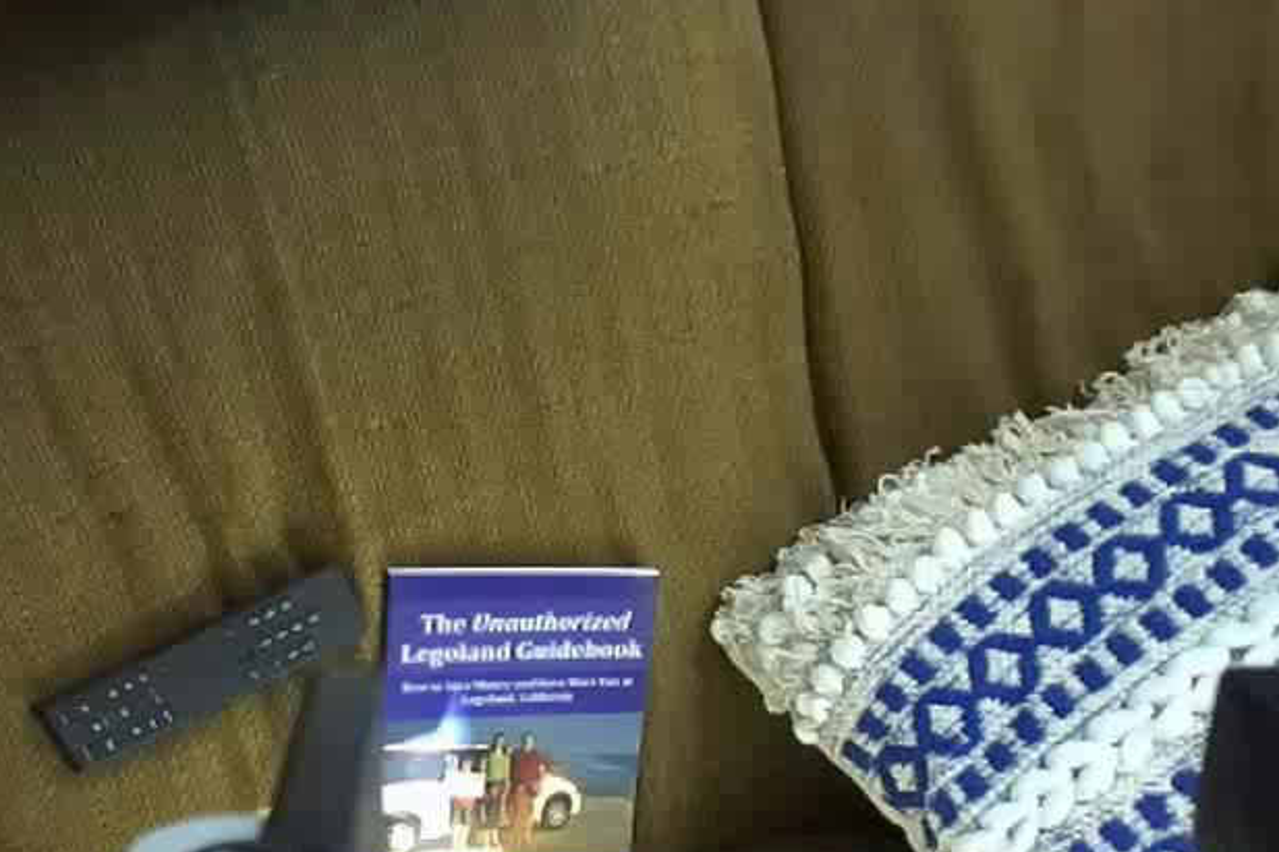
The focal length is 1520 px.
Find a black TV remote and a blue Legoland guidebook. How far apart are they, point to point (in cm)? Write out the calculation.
Black TV remote: pixel (297, 627), depth ≈ 80.8 cm
Blue Legoland guidebook: pixel (519, 641), depth ≈ 85.3 cm
Difference across the image ≈ 11.9 cm
Depth difference = 85.3 - 80.8 = 4.5 cm
Distance = √(difference across the image² + depth difference²) = √(11.9² + 4.5²) = 12.7 cm
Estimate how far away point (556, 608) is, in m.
0.851
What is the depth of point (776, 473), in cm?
88.2
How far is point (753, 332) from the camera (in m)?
0.851
